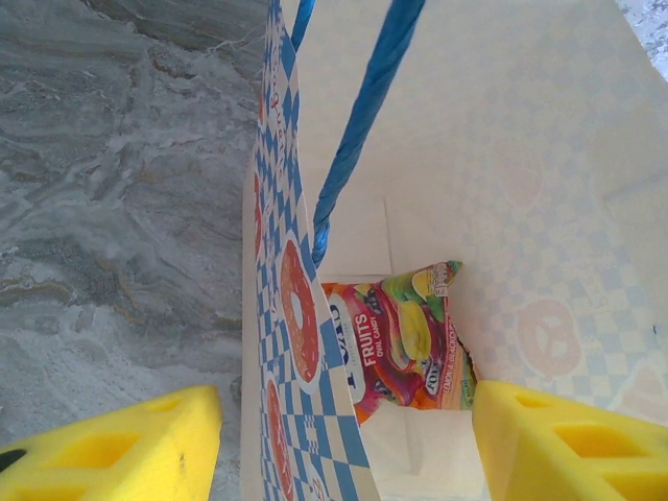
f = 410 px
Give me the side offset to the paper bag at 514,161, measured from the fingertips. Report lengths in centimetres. 11.7 cm to the right
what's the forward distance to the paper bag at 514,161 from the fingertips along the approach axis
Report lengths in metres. 0.215 m
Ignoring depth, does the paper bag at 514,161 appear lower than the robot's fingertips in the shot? no
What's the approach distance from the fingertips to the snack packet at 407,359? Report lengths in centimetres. 19.4 cm
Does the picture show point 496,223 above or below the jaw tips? above
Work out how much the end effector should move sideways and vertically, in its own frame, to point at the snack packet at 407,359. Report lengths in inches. 2.0 in to the right, 6.0 in down
